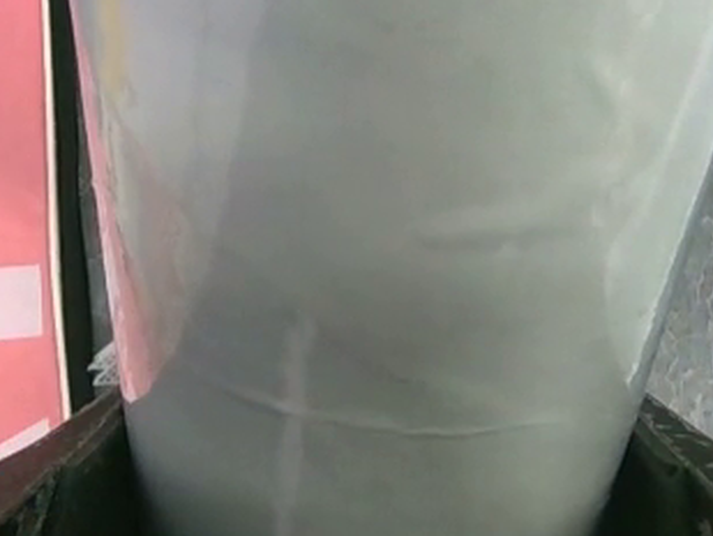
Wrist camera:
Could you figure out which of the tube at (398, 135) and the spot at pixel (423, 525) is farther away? The spot at pixel (423, 525).
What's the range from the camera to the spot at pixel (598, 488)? About 10.7 cm.
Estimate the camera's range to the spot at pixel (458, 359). About 8.3 cm.
